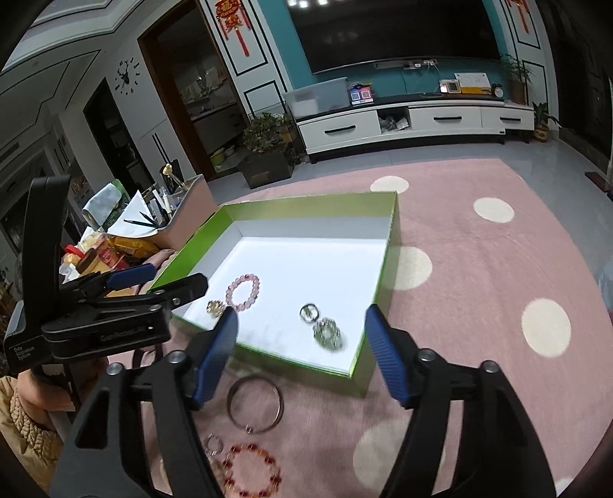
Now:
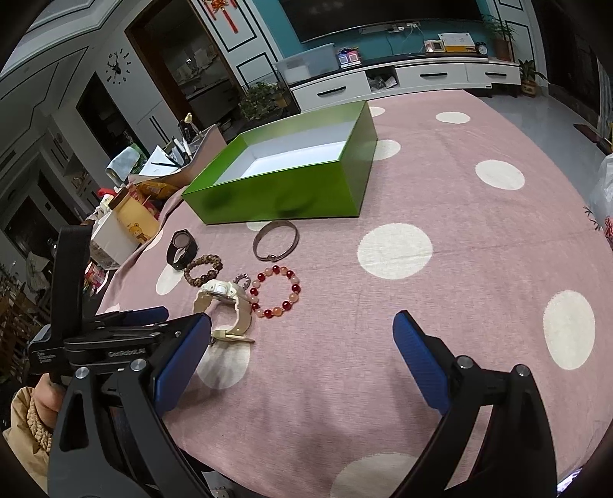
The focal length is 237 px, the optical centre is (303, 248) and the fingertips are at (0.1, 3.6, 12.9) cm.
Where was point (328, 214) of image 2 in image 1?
[324, 388]
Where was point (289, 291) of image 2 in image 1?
[267, 479]
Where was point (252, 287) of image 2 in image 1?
[225, 457]
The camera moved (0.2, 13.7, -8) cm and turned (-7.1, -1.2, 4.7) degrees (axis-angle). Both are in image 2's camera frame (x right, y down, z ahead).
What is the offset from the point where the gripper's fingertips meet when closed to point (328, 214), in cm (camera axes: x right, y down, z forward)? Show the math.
Match in image 1: (324, 388)
Lens distortion: too large to triangulate
Depth by eye ≈ 27.1 cm
Right of the camera = (x − centre x) × depth / focal length = (328 − 303) × 27.1 / 237 = 2.9 cm
Down from the camera = (y − centre y) × depth / focal length = (214 − 248) × 27.1 / 237 = -3.9 cm
Offset = (right, down, depth) − fingertips = (2.9, -3.9, 27.1) − (0.1, 3.6, 12.9) = (2.8, -7.5, 14.2) cm
Between the fingers? no
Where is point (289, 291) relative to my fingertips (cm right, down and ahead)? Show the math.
Match in image 1: (267, 479)
Lens distortion: too large to triangulate
Depth by eye ≈ 23.1 cm
Right of the camera = (x − centre x) × depth / focal length = (289 − 303) × 23.1 / 237 = -1.4 cm
Down from the camera = (y − centre y) × depth / focal length = (291 − 248) × 23.1 / 237 = 4.2 cm
Offset = (right, down, depth) − fingertips = (-1.4, 4.2, 23.1) − (0.1, 3.6, 12.9) = (-1.5, 0.6, 10.2) cm
Between the fingers? no
